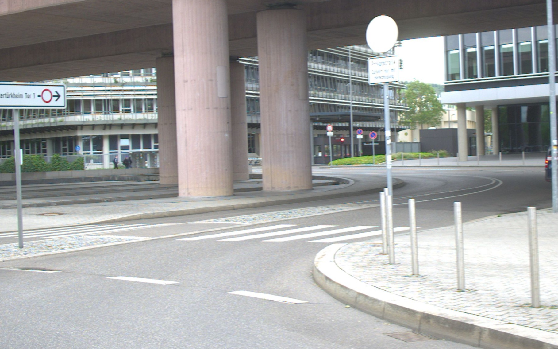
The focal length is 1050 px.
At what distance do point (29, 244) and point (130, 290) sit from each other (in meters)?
9.08

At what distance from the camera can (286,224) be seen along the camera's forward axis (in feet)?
82.7

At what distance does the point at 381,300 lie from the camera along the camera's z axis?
1076cm

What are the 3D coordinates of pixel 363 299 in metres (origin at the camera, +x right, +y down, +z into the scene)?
(0.89, 1.31, 11.09)

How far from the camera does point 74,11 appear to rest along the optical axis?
144ft

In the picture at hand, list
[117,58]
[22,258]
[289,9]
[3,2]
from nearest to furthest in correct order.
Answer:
[22,258] → [289,9] → [3,2] → [117,58]

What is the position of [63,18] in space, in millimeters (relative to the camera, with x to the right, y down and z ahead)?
(-9341, -6725, 45547)

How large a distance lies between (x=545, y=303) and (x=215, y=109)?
93.3 ft

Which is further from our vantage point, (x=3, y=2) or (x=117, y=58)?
(x=117, y=58)

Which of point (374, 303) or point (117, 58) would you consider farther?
point (117, 58)

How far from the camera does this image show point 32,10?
143ft

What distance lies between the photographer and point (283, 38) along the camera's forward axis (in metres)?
41.5

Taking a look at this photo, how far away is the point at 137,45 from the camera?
61732 mm

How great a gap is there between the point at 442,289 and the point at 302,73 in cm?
3056

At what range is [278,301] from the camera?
1222 centimetres

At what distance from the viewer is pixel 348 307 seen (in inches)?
456

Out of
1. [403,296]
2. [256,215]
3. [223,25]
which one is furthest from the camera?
[223,25]

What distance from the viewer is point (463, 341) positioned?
8820 mm

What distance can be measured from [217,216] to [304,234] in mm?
7351

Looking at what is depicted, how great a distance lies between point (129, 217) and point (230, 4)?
10922 millimetres

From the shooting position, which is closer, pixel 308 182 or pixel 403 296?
pixel 403 296

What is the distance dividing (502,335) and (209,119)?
2989 centimetres

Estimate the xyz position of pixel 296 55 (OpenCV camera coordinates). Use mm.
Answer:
(705, -4652, 41397)
